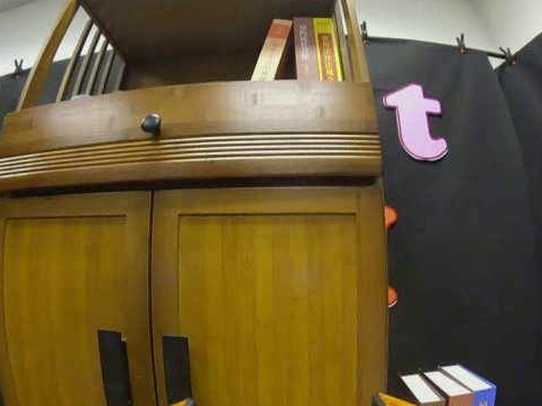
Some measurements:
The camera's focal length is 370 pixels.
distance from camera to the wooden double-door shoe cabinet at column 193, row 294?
The wooden double-door shoe cabinet at column 193, row 294 is at a depth of 16.3 inches.
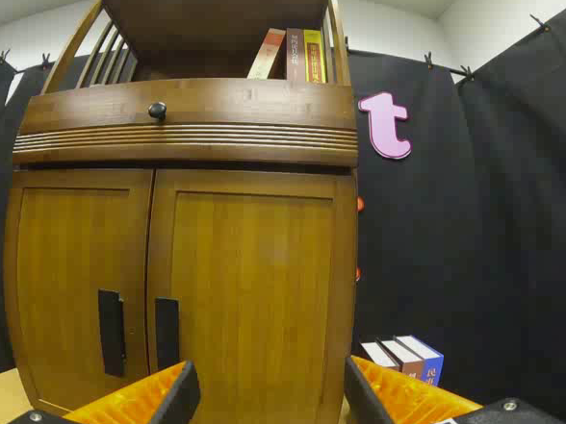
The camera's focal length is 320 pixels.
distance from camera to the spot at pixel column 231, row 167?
The spot at pixel column 231, row 167 is at a depth of 16.9 inches.
